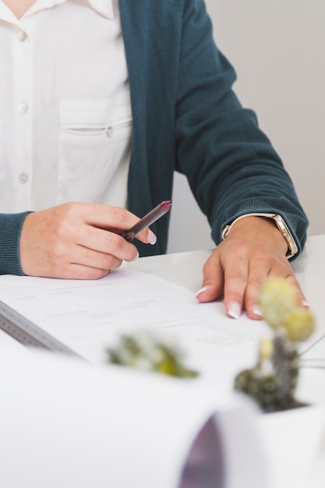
[request] Work out how far the pen is from the camera's viewpoint.
[reply] about 1.07 metres
[request] Work out how far the point at (81, 122) is from the camera's viewpoint.
[reply] about 1.44 metres
[request] Work out how far the gold wristwatch is from the camera's viewpoint.
[reply] about 1.19 metres
[request] Work out how far the point at (161, 157) is from the camera's viewpoint.
[reply] about 1.54 metres
[request] Work out how far the point at (111, 231) is from the camera's viewpoint.
[reply] about 1.14 metres
[request] Work out how far the point at (112, 163) is from the camera's viewpoint.
[reply] about 1.48 metres
